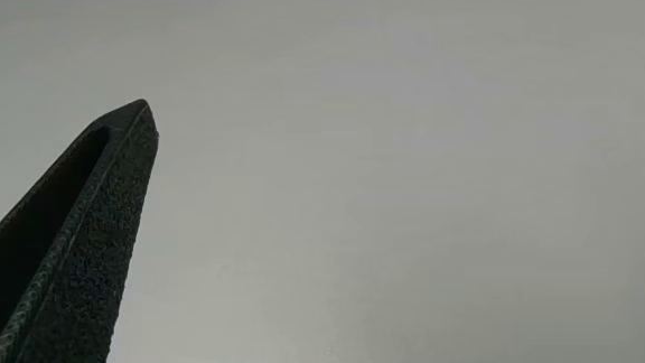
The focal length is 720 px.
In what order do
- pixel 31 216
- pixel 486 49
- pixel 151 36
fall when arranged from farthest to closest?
pixel 151 36
pixel 486 49
pixel 31 216

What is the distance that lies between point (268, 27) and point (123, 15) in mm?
97

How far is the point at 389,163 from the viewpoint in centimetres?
29.8

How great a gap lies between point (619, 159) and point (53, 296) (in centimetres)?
23.8

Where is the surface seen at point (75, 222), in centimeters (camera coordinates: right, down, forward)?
(-3.1, 0.5, 9.4)

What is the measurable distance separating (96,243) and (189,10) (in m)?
0.340

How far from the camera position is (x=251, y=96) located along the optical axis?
347mm

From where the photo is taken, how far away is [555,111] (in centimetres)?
29.9

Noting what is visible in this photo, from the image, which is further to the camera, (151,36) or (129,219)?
(151,36)

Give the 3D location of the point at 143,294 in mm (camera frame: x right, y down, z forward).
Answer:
(-66, 42, 278)

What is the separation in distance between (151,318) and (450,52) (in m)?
0.181

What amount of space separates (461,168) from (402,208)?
0.030 m

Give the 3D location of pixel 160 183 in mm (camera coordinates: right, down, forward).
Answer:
(-68, 0, 318)

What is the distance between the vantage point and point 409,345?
0.782 ft

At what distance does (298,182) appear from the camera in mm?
301

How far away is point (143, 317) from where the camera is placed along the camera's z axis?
0.271 metres

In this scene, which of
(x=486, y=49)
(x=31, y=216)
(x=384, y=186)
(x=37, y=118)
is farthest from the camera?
(x=37, y=118)

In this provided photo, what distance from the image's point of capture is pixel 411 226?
273 millimetres

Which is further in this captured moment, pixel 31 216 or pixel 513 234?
pixel 513 234

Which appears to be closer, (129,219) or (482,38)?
(129,219)

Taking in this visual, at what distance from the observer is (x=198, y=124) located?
1.120 ft

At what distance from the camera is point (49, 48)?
418 millimetres

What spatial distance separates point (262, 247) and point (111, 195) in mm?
179
